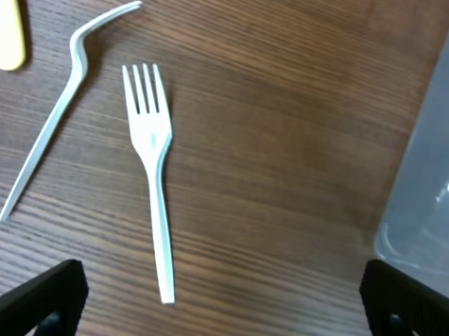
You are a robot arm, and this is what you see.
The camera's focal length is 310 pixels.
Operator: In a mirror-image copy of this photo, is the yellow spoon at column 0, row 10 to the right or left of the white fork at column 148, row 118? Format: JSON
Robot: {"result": "right"}
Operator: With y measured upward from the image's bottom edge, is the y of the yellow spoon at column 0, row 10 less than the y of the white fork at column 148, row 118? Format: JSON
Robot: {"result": "no"}
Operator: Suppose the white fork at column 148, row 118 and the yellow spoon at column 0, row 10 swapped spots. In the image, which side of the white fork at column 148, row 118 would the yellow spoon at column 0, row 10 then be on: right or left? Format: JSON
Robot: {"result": "right"}
